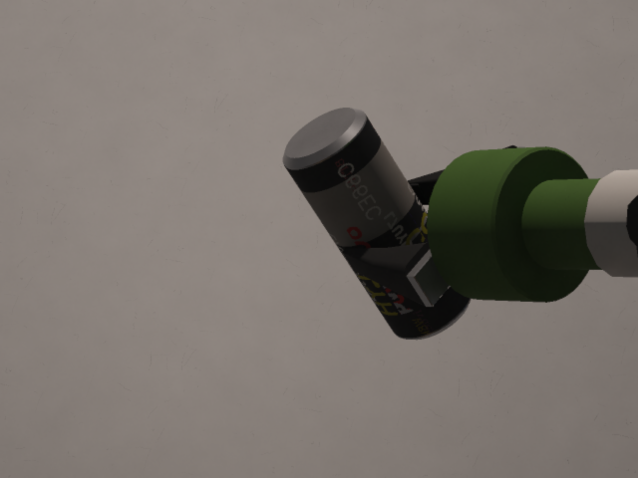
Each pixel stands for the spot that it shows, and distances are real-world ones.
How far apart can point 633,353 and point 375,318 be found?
299 mm

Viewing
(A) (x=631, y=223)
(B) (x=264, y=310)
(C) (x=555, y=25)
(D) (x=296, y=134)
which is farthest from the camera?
(C) (x=555, y=25)

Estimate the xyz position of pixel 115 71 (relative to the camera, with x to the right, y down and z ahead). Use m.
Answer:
(-0.254, -0.209, 2.254)

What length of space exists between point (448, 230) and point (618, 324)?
3.987 feet

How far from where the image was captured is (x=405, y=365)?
6.780 feet

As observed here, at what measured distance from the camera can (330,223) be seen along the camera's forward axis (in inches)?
39.44

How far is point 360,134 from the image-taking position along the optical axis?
38.59 inches

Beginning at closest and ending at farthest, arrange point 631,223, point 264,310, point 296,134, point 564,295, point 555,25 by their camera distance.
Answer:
point 631,223 < point 564,295 < point 296,134 < point 264,310 < point 555,25

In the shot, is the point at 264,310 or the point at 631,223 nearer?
the point at 631,223

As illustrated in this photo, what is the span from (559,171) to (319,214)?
0.481 feet

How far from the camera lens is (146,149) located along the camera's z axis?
2199 millimetres

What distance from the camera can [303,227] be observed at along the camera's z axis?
2.152 meters

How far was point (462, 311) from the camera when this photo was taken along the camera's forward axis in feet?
3.373

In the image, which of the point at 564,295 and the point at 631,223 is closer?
the point at 631,223

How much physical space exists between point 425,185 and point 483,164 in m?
0.102

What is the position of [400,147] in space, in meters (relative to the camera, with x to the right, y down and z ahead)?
(0.099, -0.111, 2.210)

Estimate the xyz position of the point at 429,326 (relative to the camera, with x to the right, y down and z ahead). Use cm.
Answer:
(6.2, 4.9, 102.4)

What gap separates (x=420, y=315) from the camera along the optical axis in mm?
1021

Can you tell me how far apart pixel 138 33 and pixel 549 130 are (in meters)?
0.530

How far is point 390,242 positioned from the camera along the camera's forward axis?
1.000 metres

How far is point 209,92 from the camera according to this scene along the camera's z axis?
224.3 centimetres

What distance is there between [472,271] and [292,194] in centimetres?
126.0
